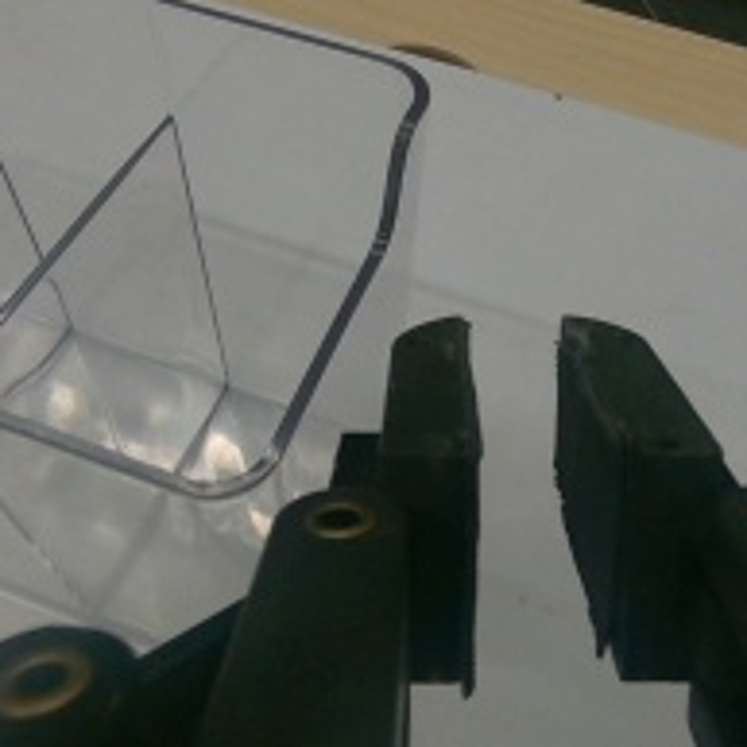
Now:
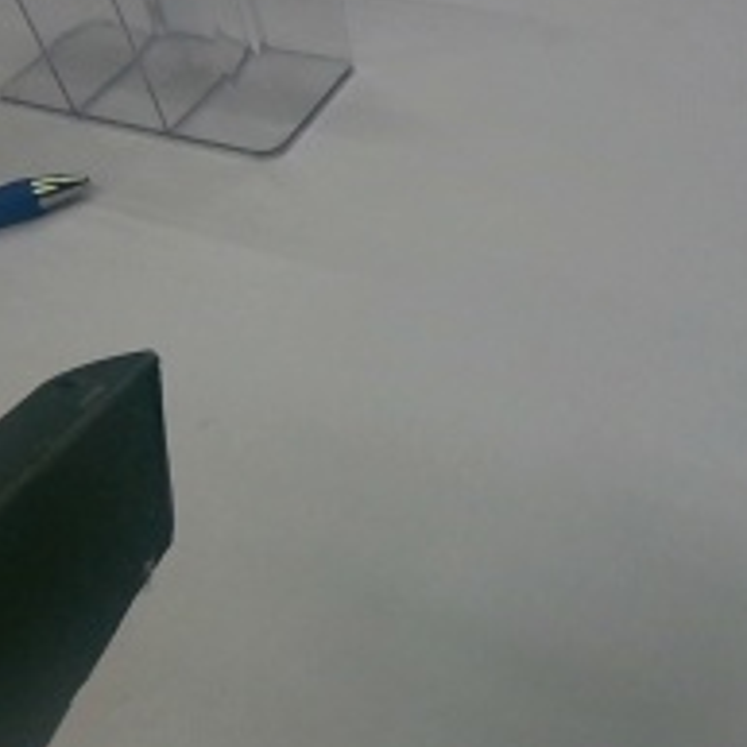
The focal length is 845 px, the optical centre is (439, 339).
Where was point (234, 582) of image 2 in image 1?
out of view
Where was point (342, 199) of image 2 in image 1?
out of view
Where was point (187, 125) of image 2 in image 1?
out of view
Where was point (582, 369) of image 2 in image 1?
out of view
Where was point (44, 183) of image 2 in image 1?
out of view
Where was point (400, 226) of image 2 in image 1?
out of view
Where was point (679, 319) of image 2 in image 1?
out of view
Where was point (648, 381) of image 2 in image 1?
out of view
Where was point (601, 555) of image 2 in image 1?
out of view
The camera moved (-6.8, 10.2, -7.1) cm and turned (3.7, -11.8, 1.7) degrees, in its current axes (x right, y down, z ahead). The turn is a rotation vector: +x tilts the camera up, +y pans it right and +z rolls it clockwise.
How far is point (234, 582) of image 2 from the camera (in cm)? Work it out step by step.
Same point in image 1: out of view, so can't triangulate
Depth ≈ 17.8 cm
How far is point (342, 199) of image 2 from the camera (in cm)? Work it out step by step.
Same point in image 1: out of view, so can't triangulate
Depth ≈ 25.6 cm
